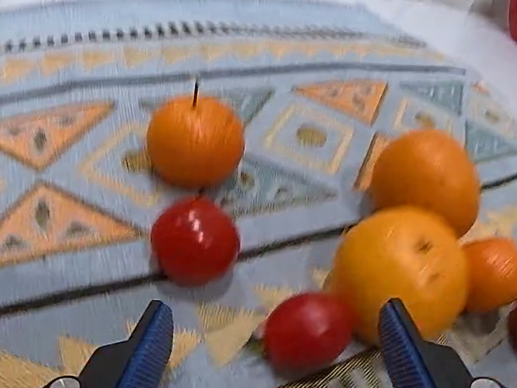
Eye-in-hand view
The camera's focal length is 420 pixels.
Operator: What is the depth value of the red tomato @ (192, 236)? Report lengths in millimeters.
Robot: 146 millimeters.
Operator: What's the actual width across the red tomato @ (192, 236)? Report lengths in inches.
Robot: Somewhere near 1.2 inches.
